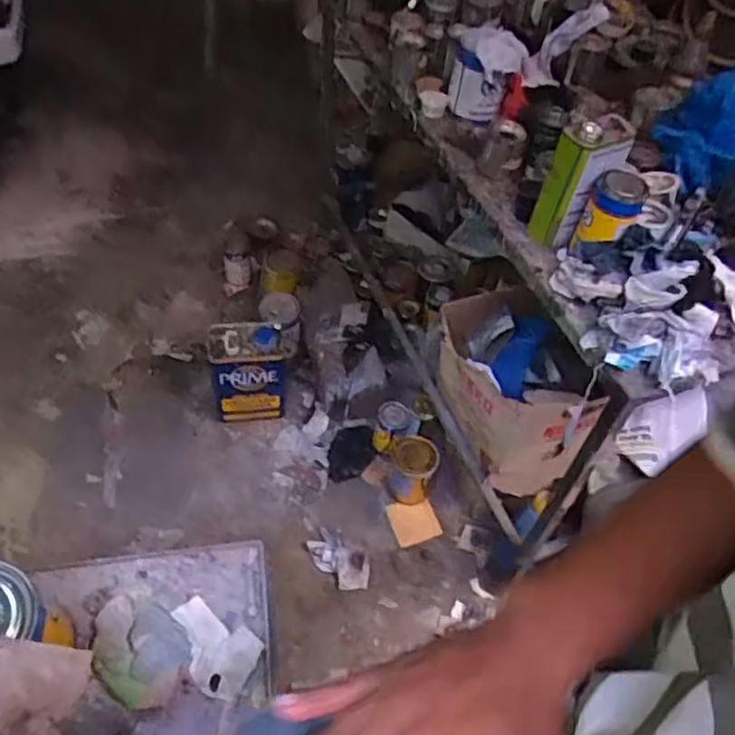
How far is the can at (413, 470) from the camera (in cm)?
154.5
